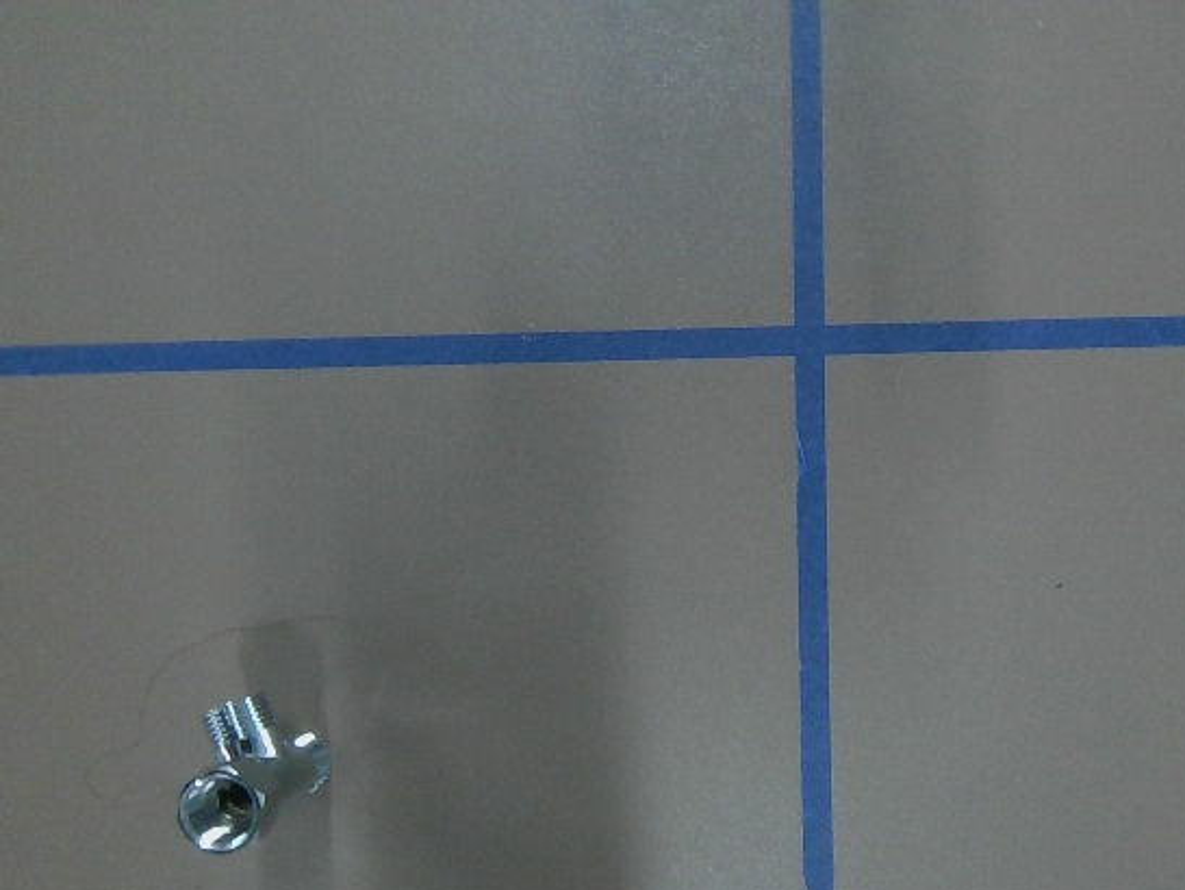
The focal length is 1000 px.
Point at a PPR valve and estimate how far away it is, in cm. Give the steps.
Pixel: (263, 769)
Opposite edges: (178, 814), (285, 736)
Size in the image = sqrt((285 - 178)^2 + (814 - 736)^2) = 132 px
True size ≈ 3.9 cm
Depth = focal length * true size / size in the image = 1000 * 3.9 / 132 = 29.5 cm
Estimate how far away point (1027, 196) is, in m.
0.334
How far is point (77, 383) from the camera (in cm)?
34.0
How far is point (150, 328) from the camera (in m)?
0.340
